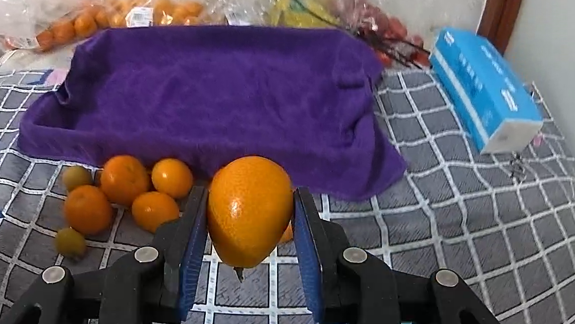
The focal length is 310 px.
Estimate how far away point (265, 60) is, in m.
0.385
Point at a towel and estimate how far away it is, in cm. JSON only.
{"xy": [215, 97], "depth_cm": 33.8}
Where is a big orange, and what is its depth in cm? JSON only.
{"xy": [250, 211], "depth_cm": 10.1}
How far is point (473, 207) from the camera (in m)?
0.211
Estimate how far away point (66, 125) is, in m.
0.302
